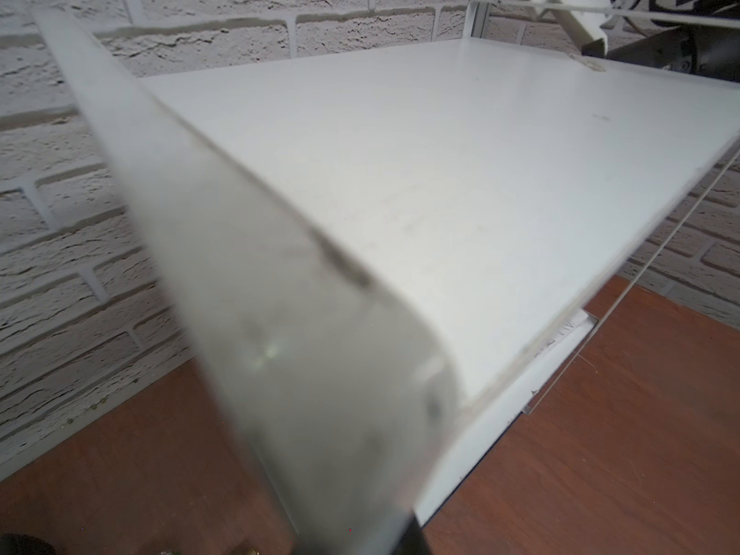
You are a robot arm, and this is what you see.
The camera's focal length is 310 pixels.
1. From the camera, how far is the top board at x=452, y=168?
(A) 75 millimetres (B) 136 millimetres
A
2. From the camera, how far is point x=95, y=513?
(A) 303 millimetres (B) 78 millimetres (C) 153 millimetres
A
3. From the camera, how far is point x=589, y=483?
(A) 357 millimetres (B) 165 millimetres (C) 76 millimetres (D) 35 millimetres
A
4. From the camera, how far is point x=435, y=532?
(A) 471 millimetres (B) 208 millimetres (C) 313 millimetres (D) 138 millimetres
C
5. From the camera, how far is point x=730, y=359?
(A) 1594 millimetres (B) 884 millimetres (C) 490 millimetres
C
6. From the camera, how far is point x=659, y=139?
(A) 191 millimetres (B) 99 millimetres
B
